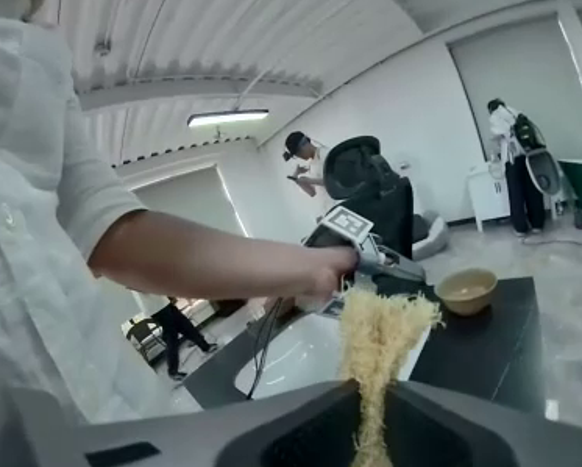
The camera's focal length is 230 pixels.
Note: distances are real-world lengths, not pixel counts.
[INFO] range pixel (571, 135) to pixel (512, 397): 12.3 feet.
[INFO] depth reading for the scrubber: 0.3 feet.
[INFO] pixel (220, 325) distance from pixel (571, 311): 13.5 feet.
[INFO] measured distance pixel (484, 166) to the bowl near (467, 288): 9.7 feet.
